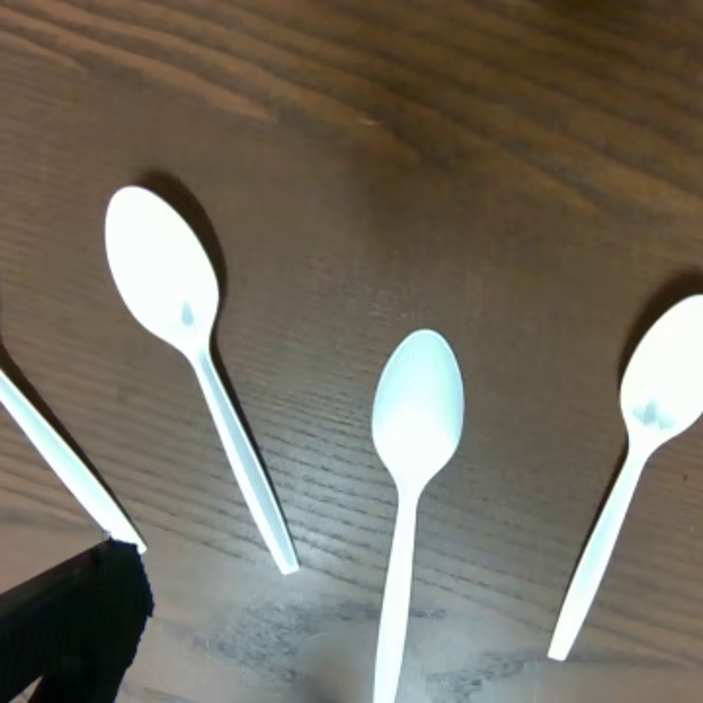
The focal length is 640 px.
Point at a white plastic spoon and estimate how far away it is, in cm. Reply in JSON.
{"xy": [159, 260], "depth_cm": 24.4}
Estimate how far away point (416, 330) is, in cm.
26.2
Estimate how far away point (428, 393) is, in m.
0.261
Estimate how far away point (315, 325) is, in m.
0.261
